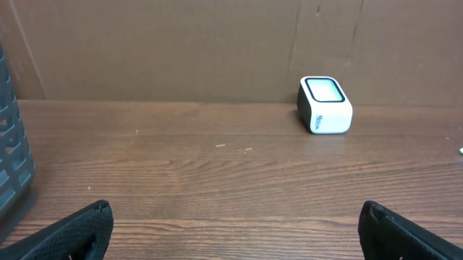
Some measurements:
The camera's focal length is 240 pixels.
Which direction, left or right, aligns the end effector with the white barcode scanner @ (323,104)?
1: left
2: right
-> 2: right
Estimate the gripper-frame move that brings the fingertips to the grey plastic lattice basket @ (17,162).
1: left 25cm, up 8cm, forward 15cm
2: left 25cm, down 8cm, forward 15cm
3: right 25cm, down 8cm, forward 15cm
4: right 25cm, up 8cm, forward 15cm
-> 2: left 25cm, down 8cm, forward 15cm
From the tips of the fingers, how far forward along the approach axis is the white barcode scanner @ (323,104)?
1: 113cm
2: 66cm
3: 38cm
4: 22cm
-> 3: 38cm
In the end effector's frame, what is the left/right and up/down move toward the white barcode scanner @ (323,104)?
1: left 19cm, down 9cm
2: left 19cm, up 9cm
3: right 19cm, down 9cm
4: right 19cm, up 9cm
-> 3: right 19cm, down 9cm
